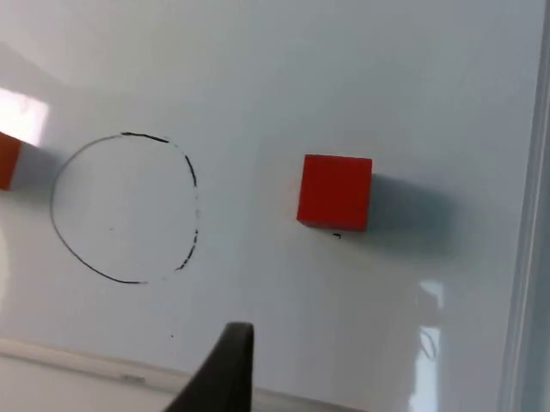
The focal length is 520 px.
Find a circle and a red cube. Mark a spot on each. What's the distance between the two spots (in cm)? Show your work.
Circle: at (125, 197), depth ≈ 46.0 cm
Red cube: at (335, 192), depth ≈ 36.8 cm
Offset across the image ≈ 17.4 cm
Depth offset = 46.0 − 36.8 = 9.2 cm
Distance = √(offset across the image² + depth offset²) = √(17.4² + 9.2²) = 19.7 cm
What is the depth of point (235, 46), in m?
0.464
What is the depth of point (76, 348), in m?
0.454
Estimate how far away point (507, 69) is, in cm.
41.2
